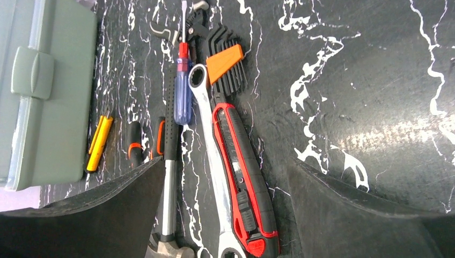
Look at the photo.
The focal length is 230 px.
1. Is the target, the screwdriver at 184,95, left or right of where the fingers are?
Left.
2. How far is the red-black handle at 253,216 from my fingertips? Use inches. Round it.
3 inches.
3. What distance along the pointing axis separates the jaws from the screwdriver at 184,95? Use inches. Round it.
5 inches.
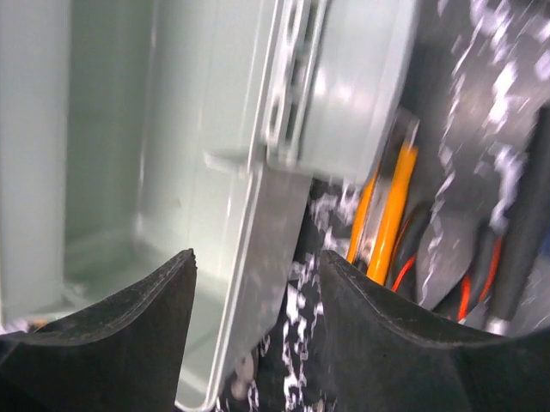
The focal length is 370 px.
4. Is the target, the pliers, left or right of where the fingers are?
Right.
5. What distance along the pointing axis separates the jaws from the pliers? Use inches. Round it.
1 inch.
